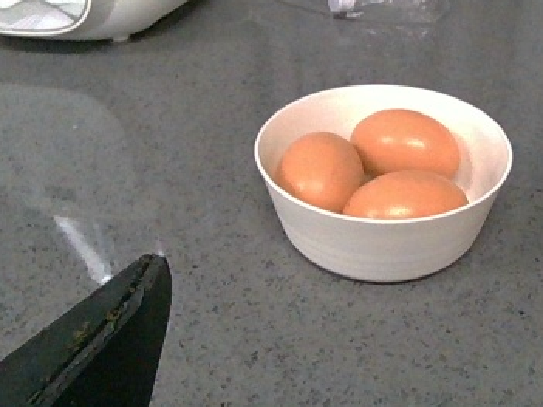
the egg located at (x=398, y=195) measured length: 5 centimetres
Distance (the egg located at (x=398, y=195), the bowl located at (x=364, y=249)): 3 centimetres
